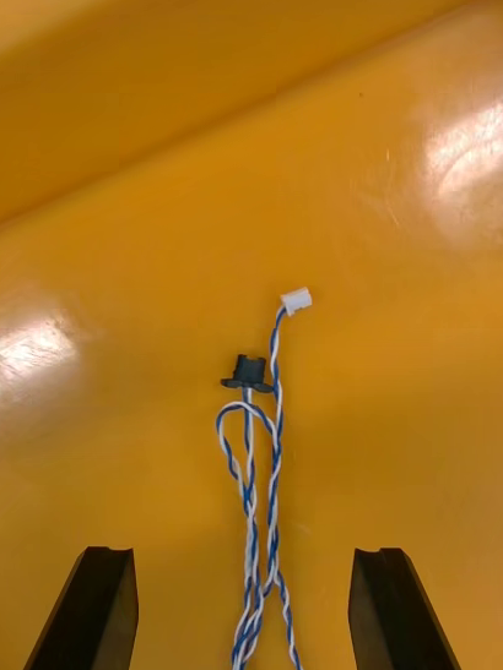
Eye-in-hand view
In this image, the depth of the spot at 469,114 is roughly 13.7 cm.
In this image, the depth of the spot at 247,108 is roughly 13.9 cm.
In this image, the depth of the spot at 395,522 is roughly 15.3 cm.
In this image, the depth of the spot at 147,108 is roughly 11.8 cm.
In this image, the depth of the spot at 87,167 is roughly 13.5 cm.
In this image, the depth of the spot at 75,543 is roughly 16.1 cm.
